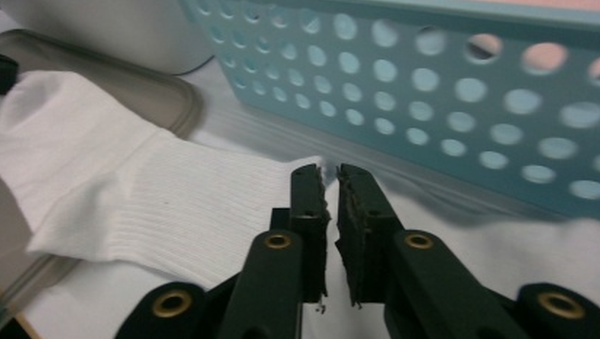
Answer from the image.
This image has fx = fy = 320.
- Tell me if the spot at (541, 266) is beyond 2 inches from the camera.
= yes
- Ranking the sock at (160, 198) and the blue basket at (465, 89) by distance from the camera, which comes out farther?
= sock
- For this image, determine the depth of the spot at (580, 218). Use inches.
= 4.7
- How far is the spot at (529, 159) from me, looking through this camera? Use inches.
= 4.4
